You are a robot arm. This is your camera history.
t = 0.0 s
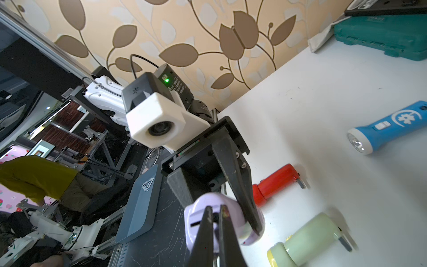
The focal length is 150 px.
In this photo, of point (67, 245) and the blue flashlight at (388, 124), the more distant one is point (67, 245).
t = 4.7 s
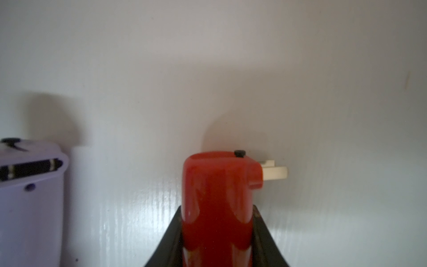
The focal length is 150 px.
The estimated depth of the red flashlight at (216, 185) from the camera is 3 in.
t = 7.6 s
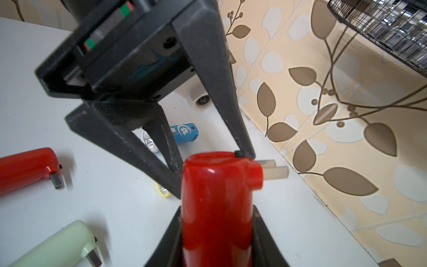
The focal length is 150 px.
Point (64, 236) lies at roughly 6 in from the camera.
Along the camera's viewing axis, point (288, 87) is 19 in out.
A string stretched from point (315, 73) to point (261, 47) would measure 8 in.
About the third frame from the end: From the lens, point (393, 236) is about 8 in away.
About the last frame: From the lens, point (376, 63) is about 14 in away.
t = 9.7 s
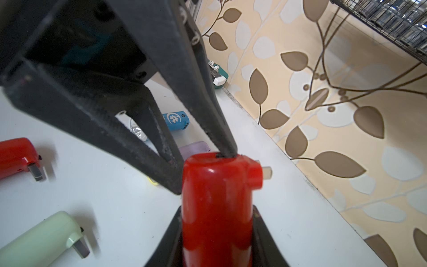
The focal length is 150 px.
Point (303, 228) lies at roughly 13 in from the camera.
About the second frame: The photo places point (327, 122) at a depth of 4 in.
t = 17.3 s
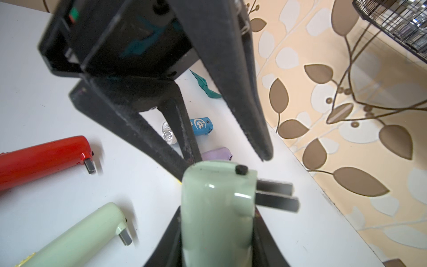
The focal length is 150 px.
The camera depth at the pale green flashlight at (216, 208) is 3 in.
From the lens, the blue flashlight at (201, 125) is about 14 in away.
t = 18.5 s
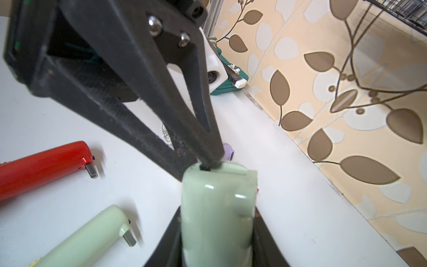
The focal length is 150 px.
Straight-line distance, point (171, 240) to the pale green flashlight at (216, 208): 1 in.
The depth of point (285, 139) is 20 in.
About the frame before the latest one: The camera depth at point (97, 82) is 3 in.
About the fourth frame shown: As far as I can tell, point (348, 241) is 15 in from the camera.
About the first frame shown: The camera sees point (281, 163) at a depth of 15 in.
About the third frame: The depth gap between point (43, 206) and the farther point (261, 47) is 14 in.
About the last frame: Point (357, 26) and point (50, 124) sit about 26 in from each other.
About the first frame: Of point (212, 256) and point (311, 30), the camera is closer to point (212, 256).
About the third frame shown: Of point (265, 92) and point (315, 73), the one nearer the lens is point (315, 73).
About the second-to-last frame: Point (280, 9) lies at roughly 20 in from the camera.
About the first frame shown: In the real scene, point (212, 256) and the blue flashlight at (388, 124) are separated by 14 in, point to point.
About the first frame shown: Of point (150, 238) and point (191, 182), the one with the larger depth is point (150, 238).
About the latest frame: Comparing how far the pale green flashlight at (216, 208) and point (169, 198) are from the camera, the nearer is the pale green flashlight at (216, 208).
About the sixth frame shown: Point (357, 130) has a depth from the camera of 16 in.
